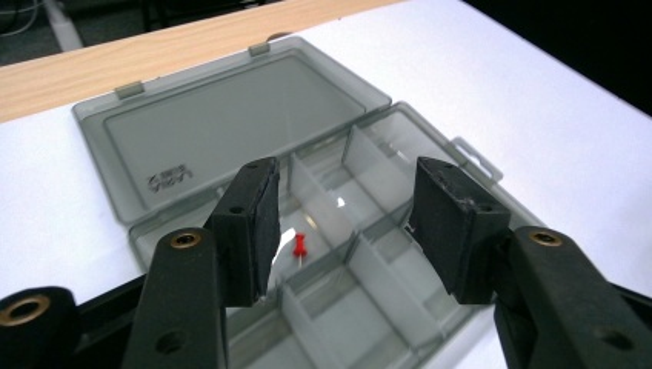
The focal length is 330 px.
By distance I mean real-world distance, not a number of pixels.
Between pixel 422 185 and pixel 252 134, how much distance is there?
174mm

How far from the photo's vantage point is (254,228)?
0.255 feet

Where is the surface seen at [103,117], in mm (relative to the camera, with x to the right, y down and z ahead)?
(-163, -49, 242)

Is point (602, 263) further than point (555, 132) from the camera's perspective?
No

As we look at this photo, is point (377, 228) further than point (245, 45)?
No

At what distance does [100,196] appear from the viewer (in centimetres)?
21.4

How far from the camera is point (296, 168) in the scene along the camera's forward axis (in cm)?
20.4

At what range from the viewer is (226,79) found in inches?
11.12

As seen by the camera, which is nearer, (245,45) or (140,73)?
(140,73)

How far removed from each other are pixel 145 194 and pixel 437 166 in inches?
6.97

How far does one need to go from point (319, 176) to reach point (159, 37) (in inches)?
9.45

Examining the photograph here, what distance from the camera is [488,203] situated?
8.0 centimetres

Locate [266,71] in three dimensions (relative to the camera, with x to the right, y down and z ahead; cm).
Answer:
(-5.2, -10.0, 29.4)

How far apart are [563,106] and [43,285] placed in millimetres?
447

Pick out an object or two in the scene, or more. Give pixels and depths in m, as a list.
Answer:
- red push pin (299, 248): 0.204 m

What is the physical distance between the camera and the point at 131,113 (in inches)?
9.74

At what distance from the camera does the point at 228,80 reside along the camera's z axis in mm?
282

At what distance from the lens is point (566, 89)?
35.6 cm
